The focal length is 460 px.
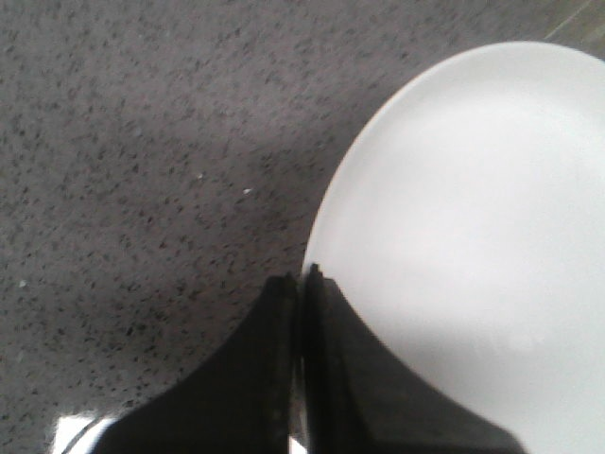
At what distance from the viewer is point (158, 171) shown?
0.219 m

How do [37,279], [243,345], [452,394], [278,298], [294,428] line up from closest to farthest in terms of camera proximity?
[243,345], [278,298], [294,428], [452,394], [37,279]

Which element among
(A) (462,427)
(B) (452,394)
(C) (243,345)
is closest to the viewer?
(A) (462,427)

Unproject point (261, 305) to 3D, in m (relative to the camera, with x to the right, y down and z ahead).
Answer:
(-0.009, 0.022, 0.104)

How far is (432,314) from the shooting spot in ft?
0.557

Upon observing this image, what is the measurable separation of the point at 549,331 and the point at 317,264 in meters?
0.103

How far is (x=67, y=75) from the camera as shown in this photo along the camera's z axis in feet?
0.730

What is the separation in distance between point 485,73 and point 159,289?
0.520ft

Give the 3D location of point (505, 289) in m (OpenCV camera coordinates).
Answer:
(0.077, 0.032, 0.177)

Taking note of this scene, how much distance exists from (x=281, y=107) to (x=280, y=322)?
0.160m

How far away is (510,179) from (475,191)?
0.052 feet

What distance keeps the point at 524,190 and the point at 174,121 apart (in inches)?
6.25

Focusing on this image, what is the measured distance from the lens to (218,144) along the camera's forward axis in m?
0.227

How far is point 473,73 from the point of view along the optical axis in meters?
0.161

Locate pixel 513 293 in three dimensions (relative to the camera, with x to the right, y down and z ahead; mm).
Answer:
(80, 33, 178)

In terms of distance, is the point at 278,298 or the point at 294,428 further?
the point at 294,428

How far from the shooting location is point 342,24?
0.829ft

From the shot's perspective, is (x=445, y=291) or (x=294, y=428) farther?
(x=445, y=291)

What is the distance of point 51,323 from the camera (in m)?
0.197

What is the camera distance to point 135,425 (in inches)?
2.29

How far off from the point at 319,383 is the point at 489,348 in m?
0.110

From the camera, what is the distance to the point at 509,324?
177 mm

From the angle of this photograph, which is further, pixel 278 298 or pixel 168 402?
pixel 278 298
